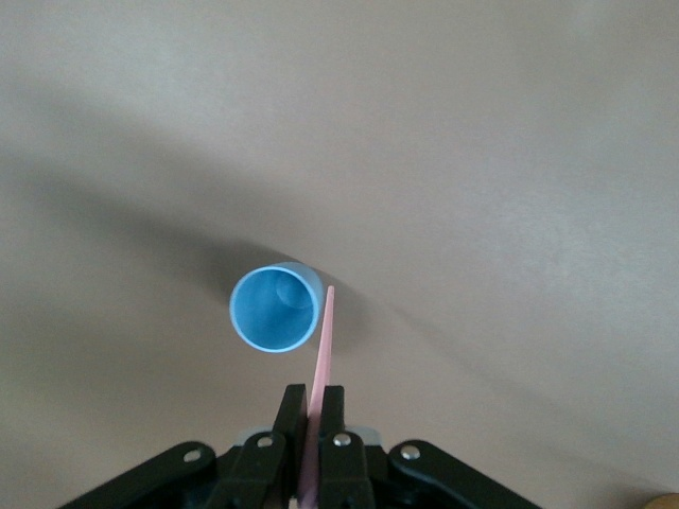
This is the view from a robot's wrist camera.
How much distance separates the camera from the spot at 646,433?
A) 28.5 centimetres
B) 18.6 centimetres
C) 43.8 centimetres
C
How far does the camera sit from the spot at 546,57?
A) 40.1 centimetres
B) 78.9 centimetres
A
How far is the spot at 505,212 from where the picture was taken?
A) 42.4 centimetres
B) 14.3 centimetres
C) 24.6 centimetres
A
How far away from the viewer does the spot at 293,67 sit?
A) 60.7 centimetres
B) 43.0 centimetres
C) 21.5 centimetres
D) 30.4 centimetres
B
